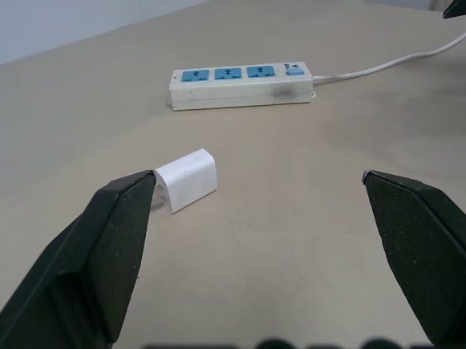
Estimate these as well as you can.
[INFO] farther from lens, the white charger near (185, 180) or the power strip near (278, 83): power strip
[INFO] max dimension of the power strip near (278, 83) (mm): 174
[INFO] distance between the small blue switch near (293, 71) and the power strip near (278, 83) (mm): 30
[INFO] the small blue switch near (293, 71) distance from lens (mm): 398
